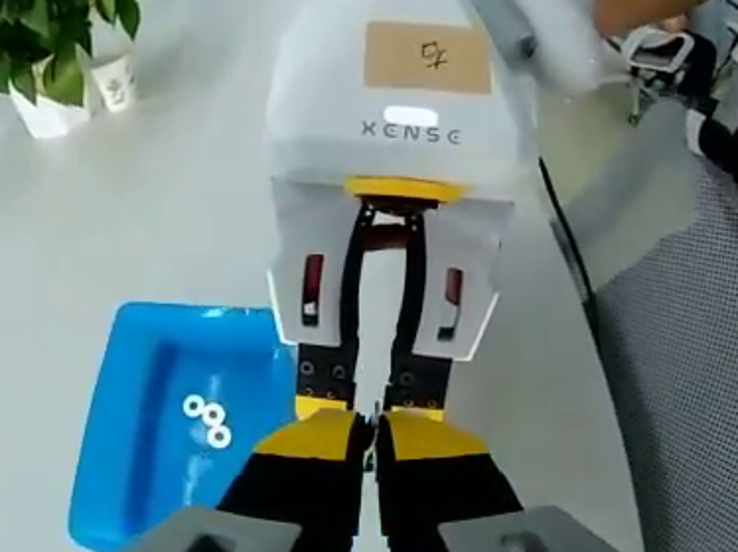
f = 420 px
Input: Estimate, in the real 3D scene, the distance from the blue tray @ (131,480) to pixel (93,349).
[A] 13.8 inches
[B] 2.6 inches
[C] 7.9 inches
[D] 4.6 inches
Output: D
Input: depth of the blue tray @ (131,480)
[A] 16.8 inches
[B] 8.8 inches
[C] 32.2 inches
[D] 4.6 inches
Output: B
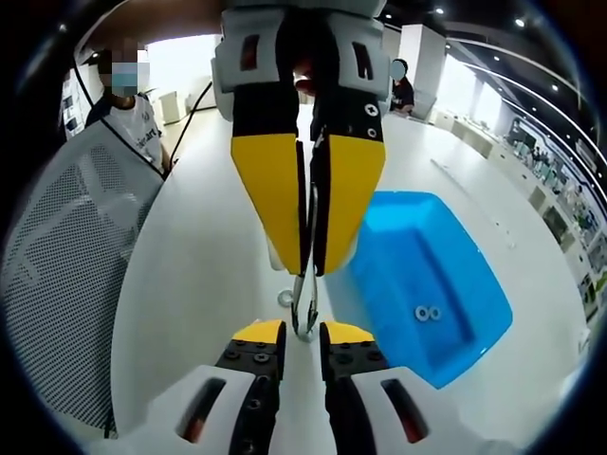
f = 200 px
Input: Estimate, in the real 3D scene, the distance from pixel (389,118) to pixel (396,200).
[A] 53.0 inches
[B] 27.3 inches
Output: B
Input: depth of pixel (389,118)
[A] 26.4 inches
[B] 14.1 inches
[C] 7.5 inches
[D] 4.0 inches
Output: A
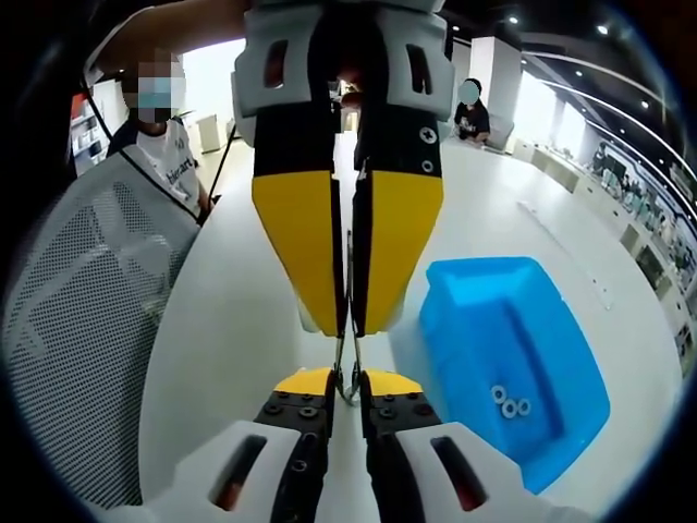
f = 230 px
Input: Estimate, in the real 3D scene, the distance from pixel (472,287) to pixel (323,413).
[A] 6.1 inches
[B] 11.9 inches
Output: A
Input: depth of pixel (249,271)
[A] 8.3 inches
[B] 39.4 inches
[C] 18.1 inches
[D] 85.6 inches
Output: A
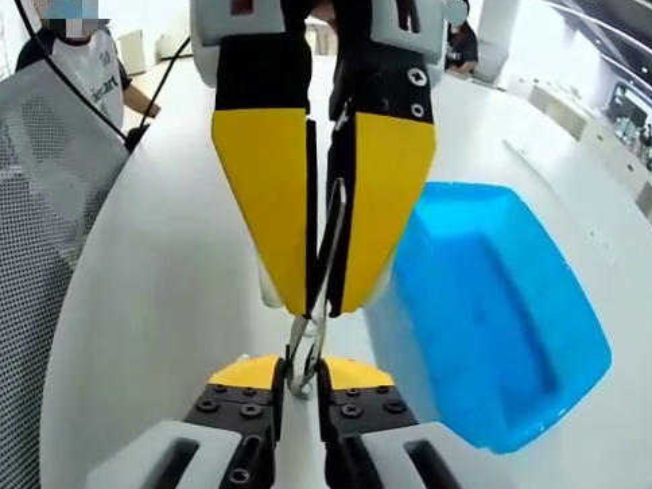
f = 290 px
Input: Estimate, in the real 3D scene, the distance from the blue container @ (500,321) to pixel (473,16).
[A] 319.2 inches
[B] 616.3 inches
[C] 165.4 inches
Output: C
Input: depth of the blue container @ (500,321)
[A] 6.8 inches
[B] 10.2 inches
Output: A
